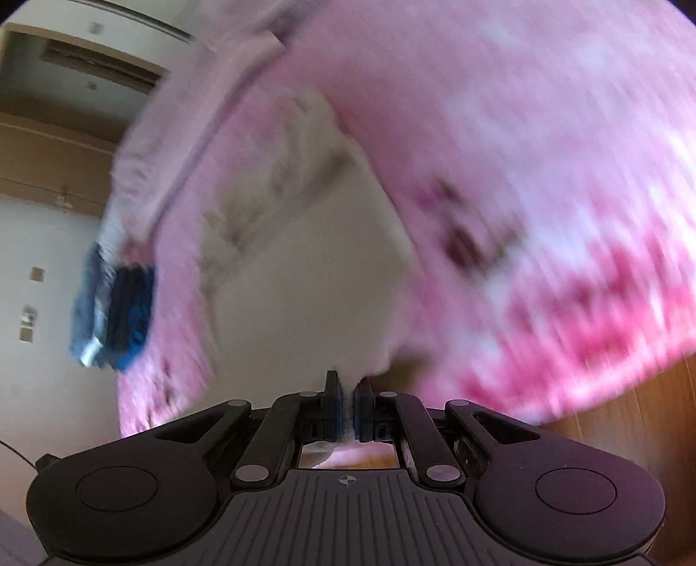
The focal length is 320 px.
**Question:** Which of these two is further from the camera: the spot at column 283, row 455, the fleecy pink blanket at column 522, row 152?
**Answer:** The fleecy pink blanket at column 522, row 152.

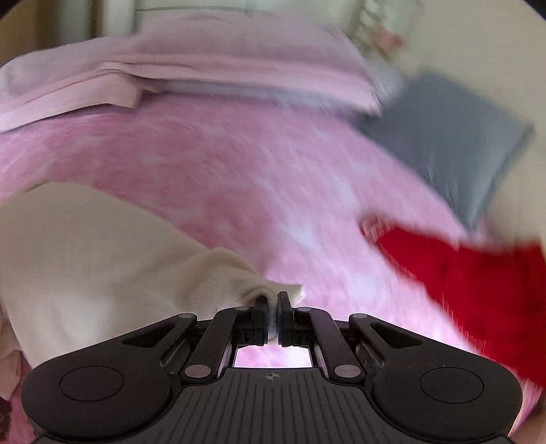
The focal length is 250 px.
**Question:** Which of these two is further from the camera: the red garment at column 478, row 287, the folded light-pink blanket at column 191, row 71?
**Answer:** The folded light-pink blanket.

